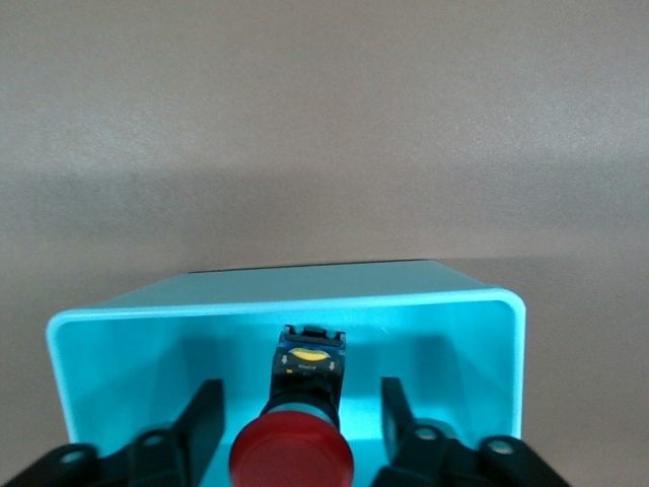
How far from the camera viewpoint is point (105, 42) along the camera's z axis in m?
0.167

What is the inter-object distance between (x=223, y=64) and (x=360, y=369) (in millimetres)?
152

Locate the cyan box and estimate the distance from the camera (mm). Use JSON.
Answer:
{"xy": [133, 335], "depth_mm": 154}

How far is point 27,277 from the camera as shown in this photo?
0.617 feet

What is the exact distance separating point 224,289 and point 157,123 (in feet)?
0.284

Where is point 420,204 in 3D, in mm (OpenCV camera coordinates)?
(41, -19, 176)

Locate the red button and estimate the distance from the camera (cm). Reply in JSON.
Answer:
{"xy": [291, 457], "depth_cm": 11.1}

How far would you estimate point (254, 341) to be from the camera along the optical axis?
19.0cm

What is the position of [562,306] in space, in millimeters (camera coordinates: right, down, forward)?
(110, 28, 183)

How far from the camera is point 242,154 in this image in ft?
0.571

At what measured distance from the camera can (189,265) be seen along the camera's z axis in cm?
18.4

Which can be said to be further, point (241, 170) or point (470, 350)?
point (241, 170)

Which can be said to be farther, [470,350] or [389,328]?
[389,328]

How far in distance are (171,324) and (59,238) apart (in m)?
0.067

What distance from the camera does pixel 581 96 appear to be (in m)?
0.165

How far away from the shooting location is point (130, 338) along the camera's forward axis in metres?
0.152

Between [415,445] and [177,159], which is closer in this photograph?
[415,445]

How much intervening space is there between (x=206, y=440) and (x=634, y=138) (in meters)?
0.207

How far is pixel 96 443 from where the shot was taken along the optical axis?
0.431 feet
